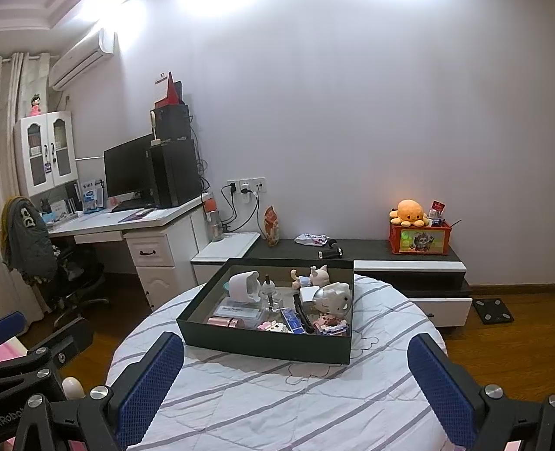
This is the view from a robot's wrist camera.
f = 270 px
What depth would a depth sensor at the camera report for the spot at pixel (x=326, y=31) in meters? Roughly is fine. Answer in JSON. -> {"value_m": 1.2}
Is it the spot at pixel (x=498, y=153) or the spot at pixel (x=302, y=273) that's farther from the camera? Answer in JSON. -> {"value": "spot at pixel (x=498, y=153)"}
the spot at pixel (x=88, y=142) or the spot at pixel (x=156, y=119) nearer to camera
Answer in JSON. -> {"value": "spot at pixel (x=156, y=119)"}
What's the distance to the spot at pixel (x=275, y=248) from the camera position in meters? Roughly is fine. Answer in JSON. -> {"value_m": 1.5}
